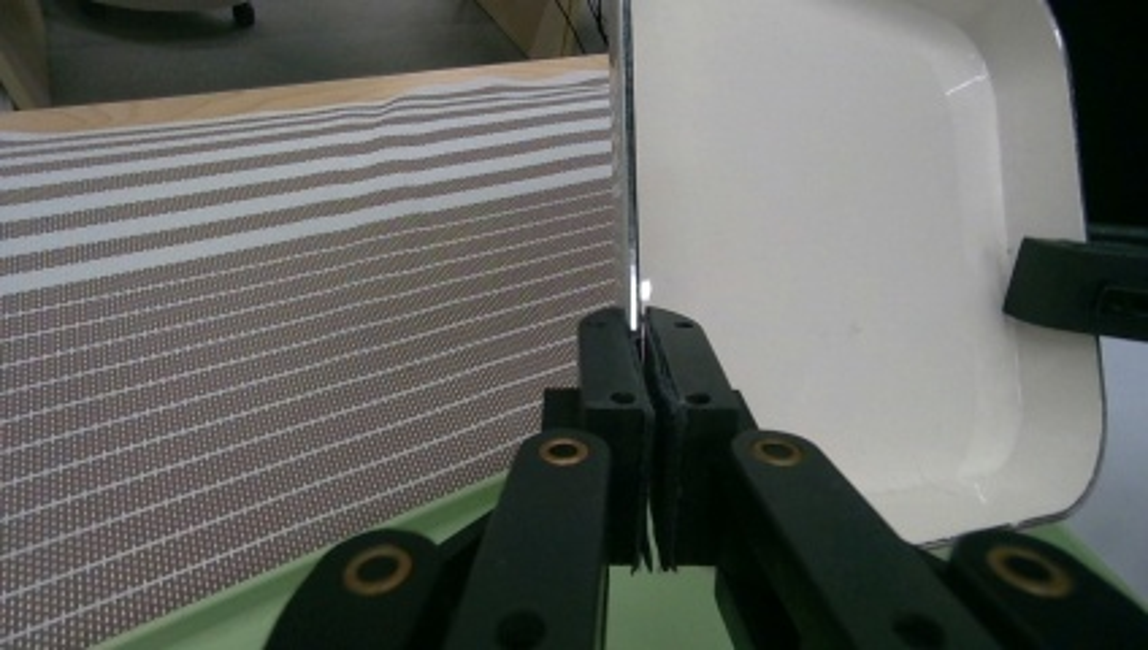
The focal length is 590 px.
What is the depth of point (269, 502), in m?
0.197
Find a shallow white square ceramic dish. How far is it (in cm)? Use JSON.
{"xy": [851, 169], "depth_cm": 18.0}
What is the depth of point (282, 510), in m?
0.197
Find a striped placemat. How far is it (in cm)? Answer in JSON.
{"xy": [301, 283], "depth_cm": 26.1}
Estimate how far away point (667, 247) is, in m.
0.164
